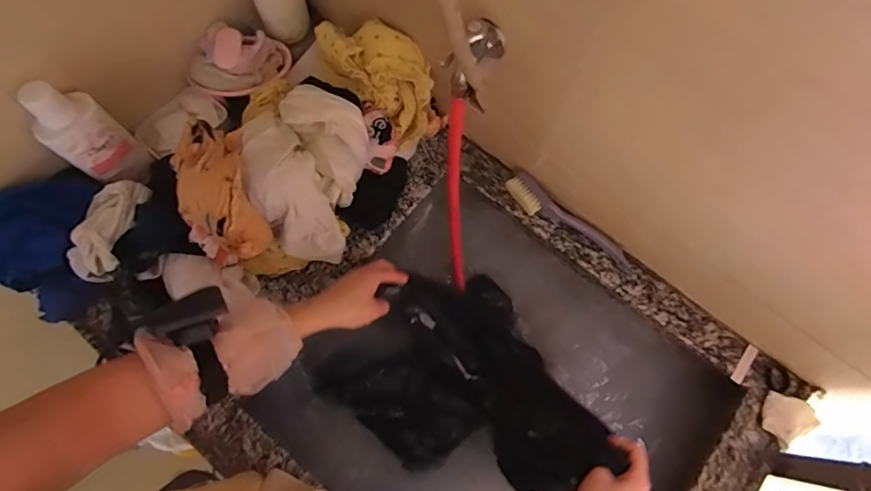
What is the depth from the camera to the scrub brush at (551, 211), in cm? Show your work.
Edge pixels: (510, 178), (626, 272)
Physical size parallel to the image plane ≈ 22.7 cm
Apparent size = sqrt((626 - 510)^2 + (272 - 178)^2) = 149 px
Focal length ≈ 480 px
Distance = focal length * physical size / apparent size = 480 * 22.7 / 149 = 73.1 cm
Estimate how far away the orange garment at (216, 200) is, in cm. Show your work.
Edge pixels: (189, 120), (237, 262)
Physical size parallel to the image plane ≈ 18.6 cm
Apparent size = sqrt((237 - 189)^2 + (262 - 120)^2) = 150 px
Distance = focal length * physical size / apparent size = 480 * 18.6 / 150 = 59.5 cm
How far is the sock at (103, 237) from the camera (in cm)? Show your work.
Edge pixels: (130, 180), (83, 280)
Physical size parallel to the image plane ≈ 14.5 cm
Apparent size = sqrt((130 - 83)^2 + (280 - 180)^2) = 110 px
Distance = focal length * physical size / apparent size = 480 * 14.5 / 110 = 63.3 cm
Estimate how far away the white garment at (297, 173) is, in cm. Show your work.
Edge pixels: (308, 83), (308, 260)
Physical size parallel to the image plane ≈ 23.9 cm
Apparent size = 260 - 83 = 177 px
Distance = focal length * physical size / apparent size = 480 * 23.9 / 177 = 64.8 cm
